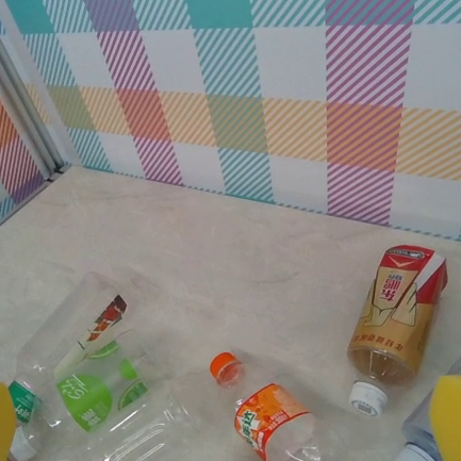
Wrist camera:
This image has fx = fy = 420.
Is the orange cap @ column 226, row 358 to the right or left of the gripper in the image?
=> right
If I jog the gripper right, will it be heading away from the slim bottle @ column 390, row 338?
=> nope
